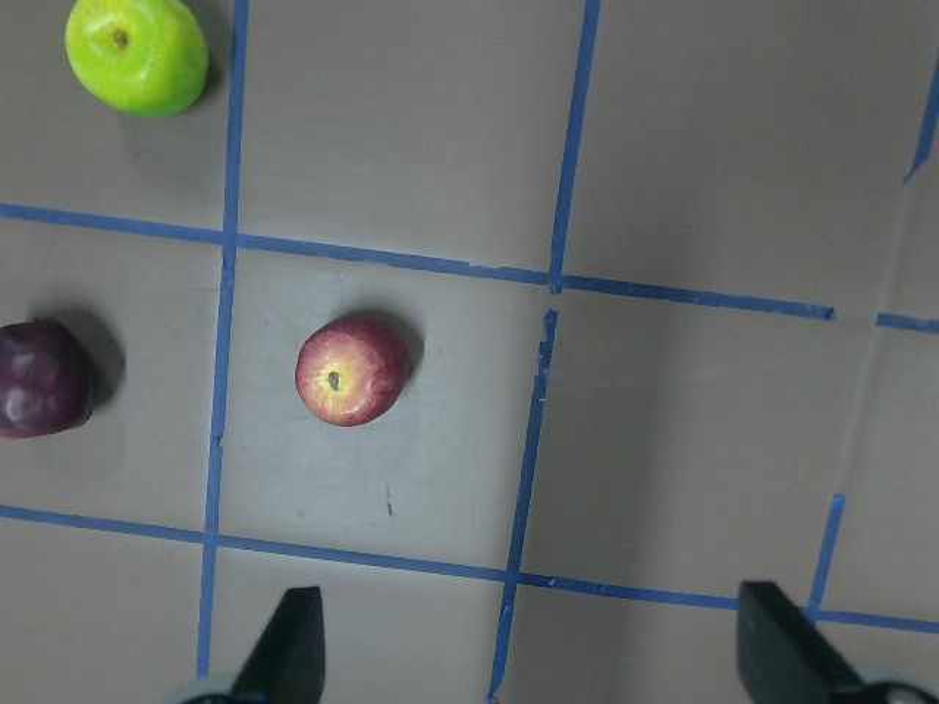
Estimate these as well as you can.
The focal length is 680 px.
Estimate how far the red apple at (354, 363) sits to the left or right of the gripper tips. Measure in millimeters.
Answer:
Left 94 mm
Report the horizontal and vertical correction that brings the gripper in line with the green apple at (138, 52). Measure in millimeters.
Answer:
Left 219 mm, up 212 mm
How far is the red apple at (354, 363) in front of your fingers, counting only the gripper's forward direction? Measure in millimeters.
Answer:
293 mm
